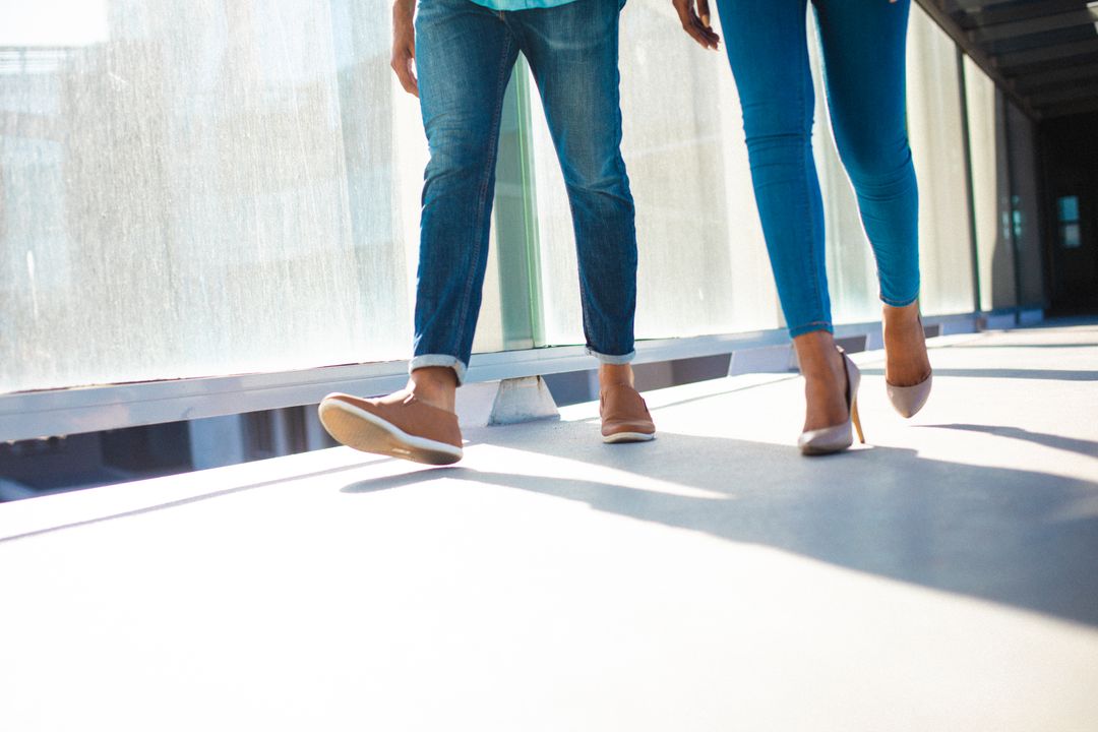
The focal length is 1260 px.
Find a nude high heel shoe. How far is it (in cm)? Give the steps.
Position in the image: (837, 431)
Edge pixels: (821, 454), (859, 371)
Size in pixels = √((859 - 821)² + (454 - 371)²) = 91 px
Actual size ≈ 15.5 cm
Depth = focal length × actual size / size in pixels = 1260 × 15.5 / 91 = 214.6 cm
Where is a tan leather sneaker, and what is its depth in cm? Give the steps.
Position in the image: (393, 427)
Edge pixels: (319, 411), (461, 442)
Size in pixels = √((461 - 319)² + (442 - 411)²) = 145 px
Actual size ≈ 25.1 cm
Depth = focal length × actual size / size in pixels = 1260 × 25.1 / 145 = 218.1 cm
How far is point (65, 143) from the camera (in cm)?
241.1
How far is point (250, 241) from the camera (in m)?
2.703
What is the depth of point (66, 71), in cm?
242.0
